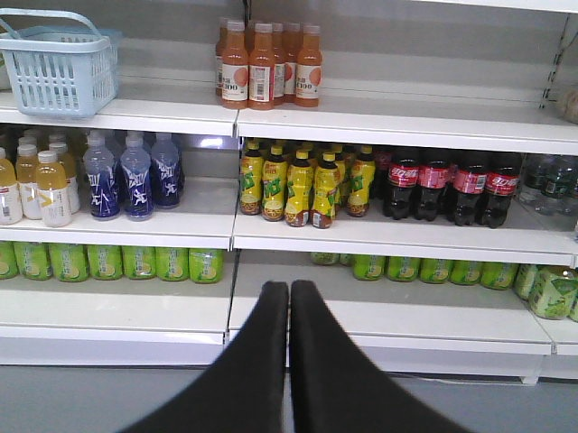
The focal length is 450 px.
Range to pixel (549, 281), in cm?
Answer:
Approx. 126.9 centimetres.
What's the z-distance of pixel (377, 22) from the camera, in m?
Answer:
Approx. 1.249 metres.
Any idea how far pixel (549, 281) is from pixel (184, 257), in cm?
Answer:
Approx. 105.1 centimetres.
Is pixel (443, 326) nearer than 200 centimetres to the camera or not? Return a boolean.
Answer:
True
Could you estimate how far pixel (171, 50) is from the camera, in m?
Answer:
Approx. 1.265 metres.
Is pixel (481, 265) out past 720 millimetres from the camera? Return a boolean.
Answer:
True
